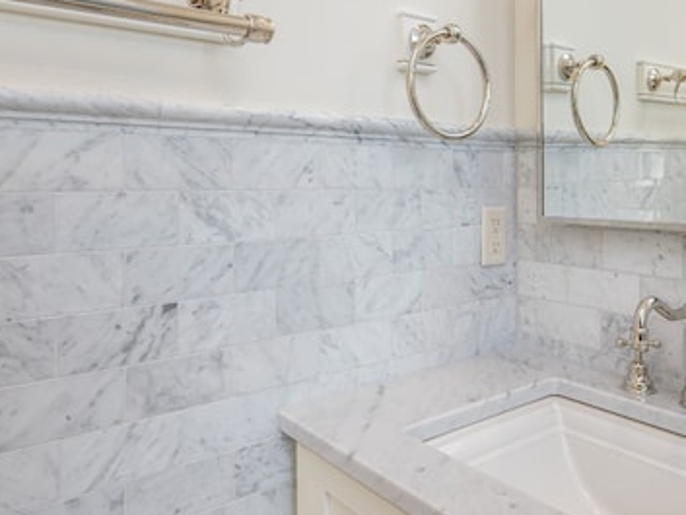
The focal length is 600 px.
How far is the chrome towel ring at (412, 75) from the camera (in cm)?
100.5
